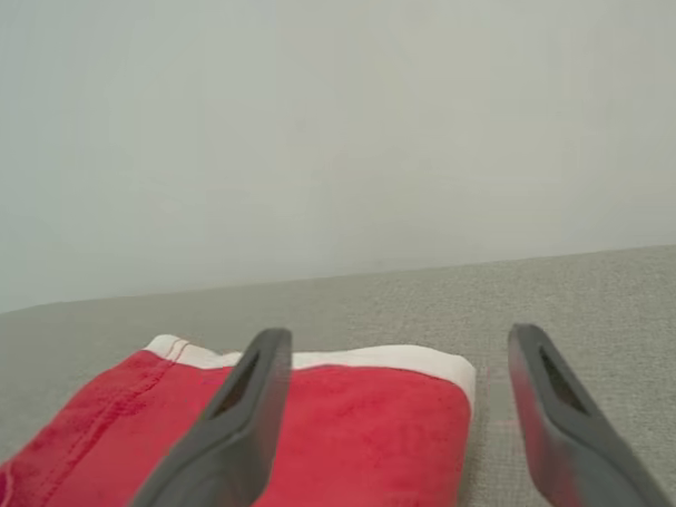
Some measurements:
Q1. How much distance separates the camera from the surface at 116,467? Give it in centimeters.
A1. 20.3 cm.

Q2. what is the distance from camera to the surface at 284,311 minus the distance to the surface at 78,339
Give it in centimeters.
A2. -5.8 cm.

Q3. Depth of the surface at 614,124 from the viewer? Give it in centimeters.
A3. 42.9 cm.

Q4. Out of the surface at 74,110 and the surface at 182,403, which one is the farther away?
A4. The surface at 74,110.

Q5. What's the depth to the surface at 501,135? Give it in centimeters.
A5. 46.6 cm.

